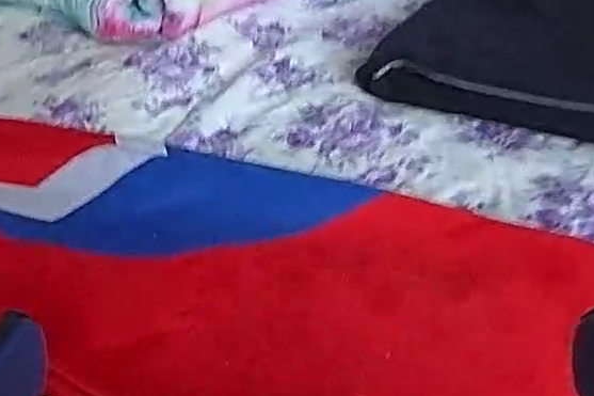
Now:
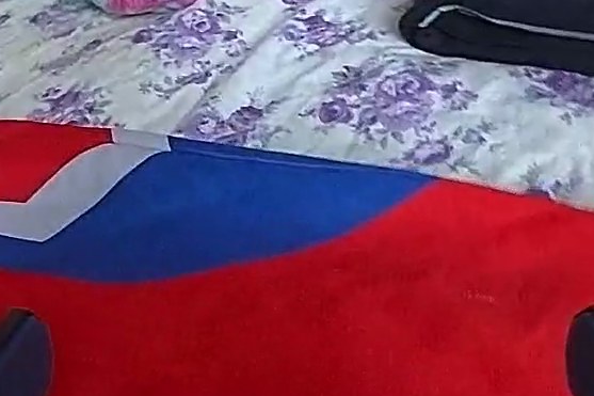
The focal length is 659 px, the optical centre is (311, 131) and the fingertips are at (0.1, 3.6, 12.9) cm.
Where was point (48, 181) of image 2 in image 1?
[56, 172]
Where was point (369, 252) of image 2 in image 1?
[332, 243]
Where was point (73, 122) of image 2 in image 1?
[74, 126]
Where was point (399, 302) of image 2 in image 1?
[356, 279]
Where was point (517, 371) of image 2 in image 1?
[452, 330]
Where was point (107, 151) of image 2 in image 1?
[110, 151]
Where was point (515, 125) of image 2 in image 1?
[448, 160]
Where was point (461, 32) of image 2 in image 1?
[407, 84]
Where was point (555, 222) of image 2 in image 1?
[480, 230]
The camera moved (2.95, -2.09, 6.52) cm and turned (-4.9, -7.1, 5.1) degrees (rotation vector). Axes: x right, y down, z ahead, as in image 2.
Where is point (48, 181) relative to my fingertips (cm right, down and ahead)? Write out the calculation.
Same point in image 1: (56, 172)
Lens distortion: large, but it mostly cancels out here
Without the rotation = (56, 172) rotated by (4.9, 7.1, -5.1) degrees = (149, 133)
Disparity in x = 149 - 48 = 101 px
Pixels from centre = 149 - 311 = -162 px
Depth = (focal length * move right - pixels from centre * move ahead) / disparity = (659 * 2.95 - (-162) * 6.52) / 101 = (1944.05 - (-1056.24)) / 101 = 3000.29 / 101 = 29.7 cm
Right of the camera ≈ -12.6 cm
Down from the camera ≈ 2.4 cm
Offset = (right, down, depth) - fingertips = (-12.6, 2.4, 29.7) - (0.1, 3.6, 12.9) = (-12.7, -1.2, 16.8) cm
Between the fingers? no
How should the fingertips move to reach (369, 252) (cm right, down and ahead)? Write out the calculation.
Same point in image 1: (332, 243)
Lens distortion: small
Without the rotation = (332, 243) rotated by (4.9, 7.1, -5.1) degrees = (421, 181)
Disparity in y = 181 - 252 = -71 px
Pixels from centre = 181 - 131 = 50 px
Depth = (focal length * move down - pixels from centre * move ahead) / disparity = (659 * (-2.09) - 50 * 6.52) / (-71) = (-1377.31 - 326) / (-71) = -1703.31 / (-71) = 24.0 cm
Right of the camera = (x - centre x) * depth / focal length = (369 - 311) * 24.0 / 659 = 2.1 cm
Down from the camera = (y - centre y) * depth / focal length = (252 - 131) * 24.0 / 659 = 4.4 cm
Offset = (right, down, depth) - fingertips = (2.1, 4.4, 24.0) - (0.1, 3.6, 12.9) = (2.0, 0.8, 11.1) cm
Between the fingers? no
